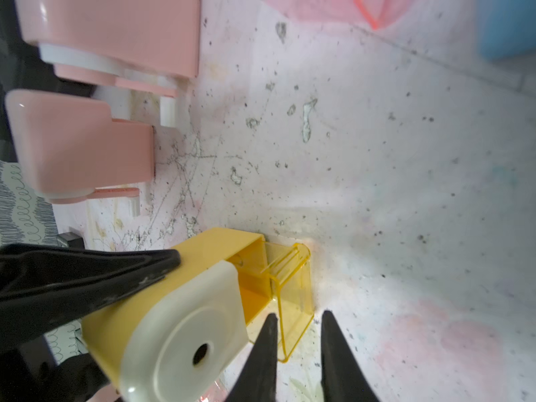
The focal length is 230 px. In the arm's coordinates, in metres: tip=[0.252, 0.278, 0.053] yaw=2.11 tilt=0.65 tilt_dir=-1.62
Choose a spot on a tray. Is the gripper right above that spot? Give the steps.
Tray: at (290, 278)
Spot straight below the gripper: (336, 283)
Error right in the image: about -0.018 m
Error up in the image: about 0.006 m
Image right, in the arm's axes = (cos(yaw), sin(yaw)) = (cos(2.11), sin(2.11)) = (-0.513, 0.858)
Image up, in the arm's axes = (-sin(yaw), cos(yaw)) = (-0.858, -0.513)
Move = error right * image right + error up * image up = -0.018 * (-0.513, 0.858) + 0.006 * (-0.858, -0.513) = (0.004, -0.019) m
Target = tip + move = (0.252, 0.278) + (0.004, -0.019) = (0.256, 0.259) m
Distance to move = sqrt(0.004^2 + (-0.019)^2) = 0.019 m
Lined up (within 0.02 m)? 0.019 < 0.02, so yes
